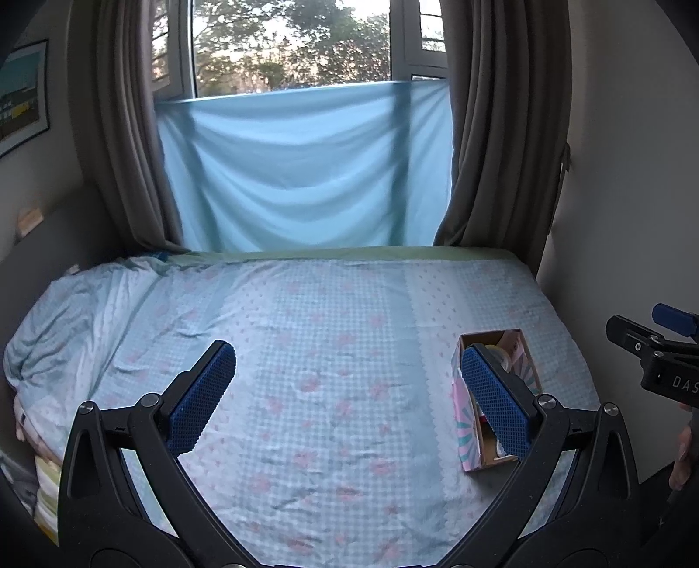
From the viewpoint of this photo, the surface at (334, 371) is 624mm away.
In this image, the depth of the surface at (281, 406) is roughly 549mm.
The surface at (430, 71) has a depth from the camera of 794mm.
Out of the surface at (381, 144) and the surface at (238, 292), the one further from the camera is the surface at (381, 144).
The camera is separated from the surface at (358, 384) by 595mm.
